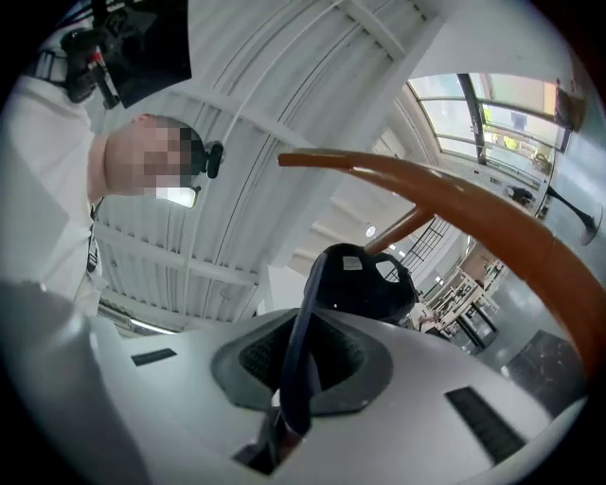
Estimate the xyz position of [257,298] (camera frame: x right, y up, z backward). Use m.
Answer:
(-0.792, -1.015, -2.253)

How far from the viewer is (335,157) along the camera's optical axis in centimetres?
16.3

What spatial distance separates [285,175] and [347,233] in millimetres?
5699

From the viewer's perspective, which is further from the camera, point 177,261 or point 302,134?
point 177,261

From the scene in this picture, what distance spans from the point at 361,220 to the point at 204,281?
6.396 metres

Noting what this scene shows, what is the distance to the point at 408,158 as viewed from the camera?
4461 mm

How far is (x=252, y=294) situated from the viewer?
7.139ft

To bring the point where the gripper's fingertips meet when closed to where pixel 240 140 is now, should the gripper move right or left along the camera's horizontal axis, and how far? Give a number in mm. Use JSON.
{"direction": "left", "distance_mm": 645}

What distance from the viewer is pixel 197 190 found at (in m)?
1.101

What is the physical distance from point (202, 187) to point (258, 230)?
34.14 inches

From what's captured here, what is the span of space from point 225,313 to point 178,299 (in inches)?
39.96

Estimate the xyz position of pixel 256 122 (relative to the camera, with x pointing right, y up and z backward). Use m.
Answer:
(-0.426, 1.039, -1.034)

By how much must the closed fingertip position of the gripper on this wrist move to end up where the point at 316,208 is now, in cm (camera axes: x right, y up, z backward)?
(15.7, 40.4, -153.3)

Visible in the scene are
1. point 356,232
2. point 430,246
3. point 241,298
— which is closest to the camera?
point 241,298

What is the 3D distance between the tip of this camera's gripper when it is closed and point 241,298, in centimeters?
278.7

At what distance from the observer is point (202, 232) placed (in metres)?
1.634

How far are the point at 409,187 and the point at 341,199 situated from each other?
582.8cm

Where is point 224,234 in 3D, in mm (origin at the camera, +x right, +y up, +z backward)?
(-1043, 60, -1748)

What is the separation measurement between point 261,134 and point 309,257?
613.8cm

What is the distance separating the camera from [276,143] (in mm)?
1347

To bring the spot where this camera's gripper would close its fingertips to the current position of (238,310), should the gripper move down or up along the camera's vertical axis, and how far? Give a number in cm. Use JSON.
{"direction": "down", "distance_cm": 136.6}

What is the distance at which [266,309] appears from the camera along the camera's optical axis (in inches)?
60.44

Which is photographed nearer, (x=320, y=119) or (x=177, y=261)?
(x=320, y=119)

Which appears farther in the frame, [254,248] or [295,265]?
[295,265]

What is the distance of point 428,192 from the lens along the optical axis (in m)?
0.085

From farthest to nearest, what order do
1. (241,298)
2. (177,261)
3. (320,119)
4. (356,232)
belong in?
(356,232) → (241,298) → (177,261) → (320,119)

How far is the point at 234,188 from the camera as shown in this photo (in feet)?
4.848
